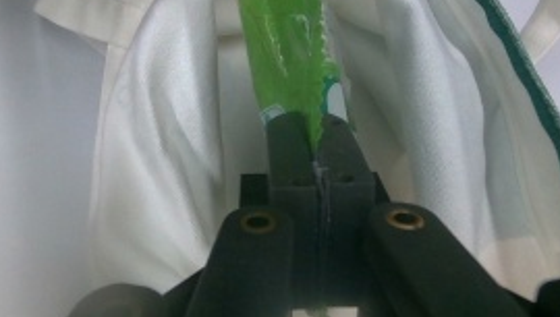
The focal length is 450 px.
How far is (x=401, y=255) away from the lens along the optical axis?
2.61 inches

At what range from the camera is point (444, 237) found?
0.231 ft

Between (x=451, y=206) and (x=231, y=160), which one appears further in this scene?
(x=231, y=160)

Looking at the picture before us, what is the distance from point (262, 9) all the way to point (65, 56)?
187mm

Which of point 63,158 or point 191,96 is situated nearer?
point 191,96

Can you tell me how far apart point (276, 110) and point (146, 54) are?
76 millimetres

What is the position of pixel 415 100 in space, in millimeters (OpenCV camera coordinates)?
(49, -21, 163)

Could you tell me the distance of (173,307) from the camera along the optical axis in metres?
0.063

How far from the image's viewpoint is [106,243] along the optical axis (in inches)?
6.22

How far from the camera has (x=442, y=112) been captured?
0.158 metres

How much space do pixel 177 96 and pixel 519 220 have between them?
138 mm

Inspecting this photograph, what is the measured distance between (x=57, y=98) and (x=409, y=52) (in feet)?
0.653

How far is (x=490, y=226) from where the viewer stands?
17.4 centimetres

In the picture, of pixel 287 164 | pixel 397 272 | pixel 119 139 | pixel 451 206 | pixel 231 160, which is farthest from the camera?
pixel 231 160

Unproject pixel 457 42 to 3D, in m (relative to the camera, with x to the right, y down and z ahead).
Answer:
(0.069, -0.045, 0.174)

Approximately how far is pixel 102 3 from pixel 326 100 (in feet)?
0.532

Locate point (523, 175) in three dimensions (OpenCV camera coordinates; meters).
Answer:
(0.087, 0.006, 0.165)

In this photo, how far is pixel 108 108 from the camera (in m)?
0.186

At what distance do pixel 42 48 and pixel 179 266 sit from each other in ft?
0.595

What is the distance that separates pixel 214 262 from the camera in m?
0.065

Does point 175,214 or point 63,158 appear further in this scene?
point 63,158

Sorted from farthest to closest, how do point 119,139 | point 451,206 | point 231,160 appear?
point 231,160, point 119,139, point 451,206

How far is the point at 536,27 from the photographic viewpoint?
25.6 cm
